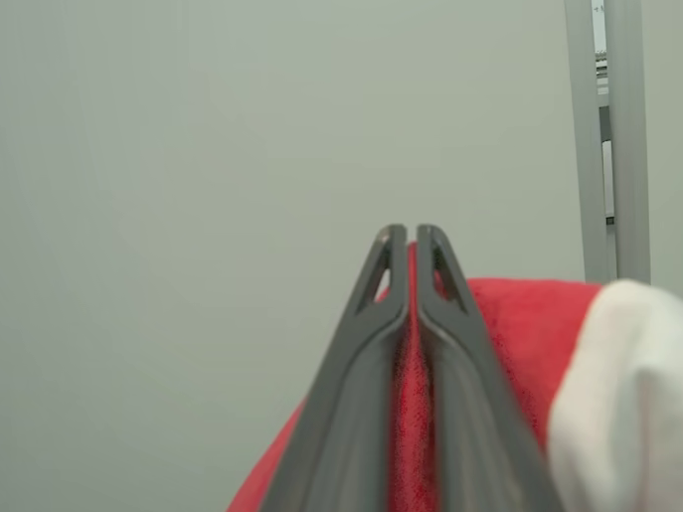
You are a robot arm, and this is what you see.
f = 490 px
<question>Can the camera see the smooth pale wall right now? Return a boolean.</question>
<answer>true</answer>
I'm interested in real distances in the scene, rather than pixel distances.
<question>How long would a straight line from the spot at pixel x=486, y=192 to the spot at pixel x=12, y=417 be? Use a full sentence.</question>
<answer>The distance from the spot at pixel x=486, y=192 to the spot at pixel x=12, y=417 is 678 millimeters.</answer>
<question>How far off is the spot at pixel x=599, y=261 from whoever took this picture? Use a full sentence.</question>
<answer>Relative to the camera, the spot at pixel x=599, y=261 sits at a depth of 547 millimeters.</answer>
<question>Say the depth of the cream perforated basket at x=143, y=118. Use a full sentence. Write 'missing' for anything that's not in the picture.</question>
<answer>missing</answer>
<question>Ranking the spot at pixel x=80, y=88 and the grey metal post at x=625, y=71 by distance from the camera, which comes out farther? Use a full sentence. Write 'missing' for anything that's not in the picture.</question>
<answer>Of the spot at pixel x=80, y=88 and the grey metal post at x=625, y=71, the one with the larger depth is the spot at pixel x=80, y=88.</answer>
